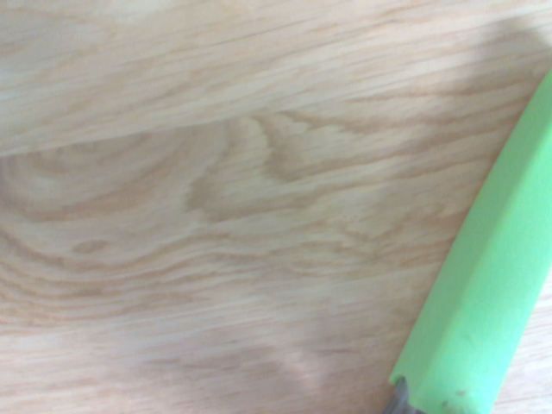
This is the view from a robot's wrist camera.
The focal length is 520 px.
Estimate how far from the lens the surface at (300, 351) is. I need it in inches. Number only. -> 6.2
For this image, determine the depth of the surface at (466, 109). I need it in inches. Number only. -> 6.3
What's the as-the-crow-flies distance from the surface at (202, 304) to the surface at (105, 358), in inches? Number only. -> 1.3
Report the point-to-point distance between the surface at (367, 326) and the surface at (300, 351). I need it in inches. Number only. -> 0.9
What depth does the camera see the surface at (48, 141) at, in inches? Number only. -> 6.2
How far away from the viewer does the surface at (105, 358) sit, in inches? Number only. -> 6.2
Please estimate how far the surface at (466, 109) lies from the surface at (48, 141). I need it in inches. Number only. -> 5.0
